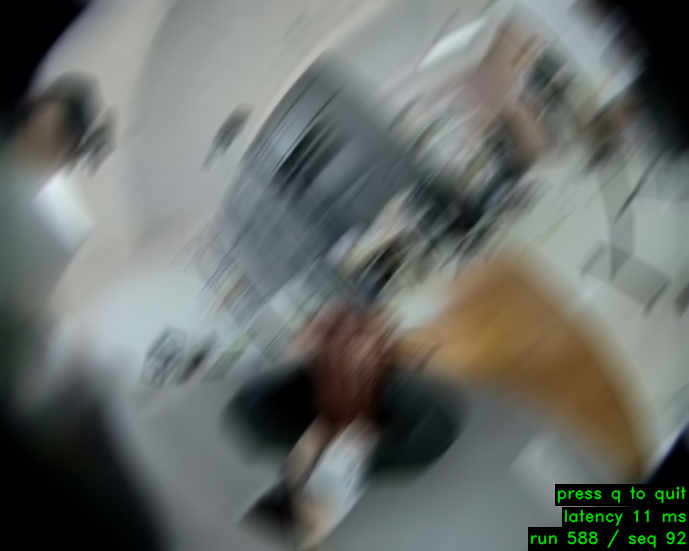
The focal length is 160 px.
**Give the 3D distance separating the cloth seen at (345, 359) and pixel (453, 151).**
Around 3.625 m.

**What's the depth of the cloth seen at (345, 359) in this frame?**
Around 0.089 m.

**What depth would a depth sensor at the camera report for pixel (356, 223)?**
Around 0.558 m.

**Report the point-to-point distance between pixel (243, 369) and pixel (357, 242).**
Around 2.927 m.

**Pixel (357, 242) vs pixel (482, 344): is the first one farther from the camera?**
Yes.

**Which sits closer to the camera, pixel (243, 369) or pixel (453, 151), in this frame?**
Pixel (243, 369).

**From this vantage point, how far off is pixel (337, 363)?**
Around 0.089 m.

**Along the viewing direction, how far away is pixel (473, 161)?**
Around 2.008 m.

